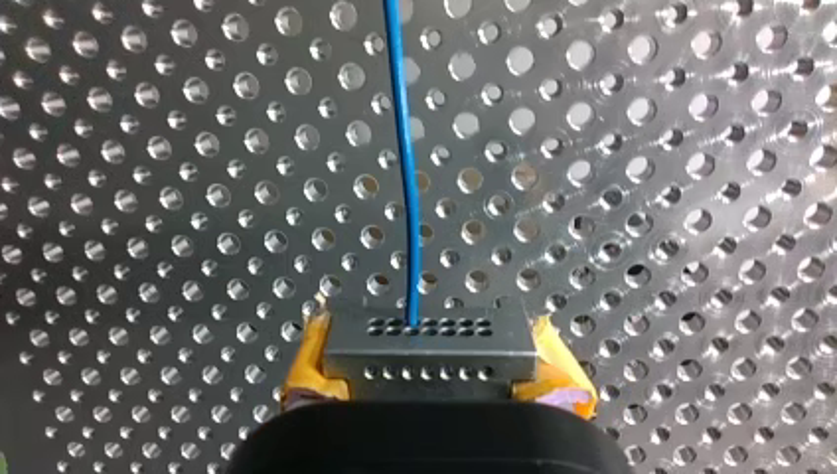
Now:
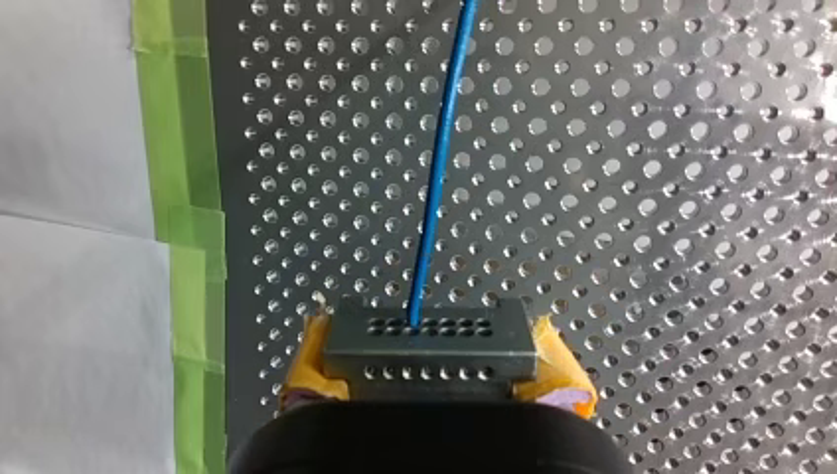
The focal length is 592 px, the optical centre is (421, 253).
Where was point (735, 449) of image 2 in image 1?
[694, 356]
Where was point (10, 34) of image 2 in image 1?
out of view
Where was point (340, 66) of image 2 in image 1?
out of view
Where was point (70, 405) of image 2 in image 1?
out of view
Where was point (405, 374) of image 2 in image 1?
moved
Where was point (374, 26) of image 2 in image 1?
out of view
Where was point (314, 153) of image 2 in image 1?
out of view
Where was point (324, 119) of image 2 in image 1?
out of view
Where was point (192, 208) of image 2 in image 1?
out of view
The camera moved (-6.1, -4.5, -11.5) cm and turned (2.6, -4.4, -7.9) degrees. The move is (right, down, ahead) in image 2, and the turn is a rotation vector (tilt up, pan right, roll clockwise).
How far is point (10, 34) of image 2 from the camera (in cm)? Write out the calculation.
In image 1: out of view, so can't triangulate
Estimated depth ~ 38.5 cm
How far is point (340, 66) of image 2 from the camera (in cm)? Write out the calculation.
In image 1: out of view, so can't triangulate
Estimated depth ~ 33.6 cm
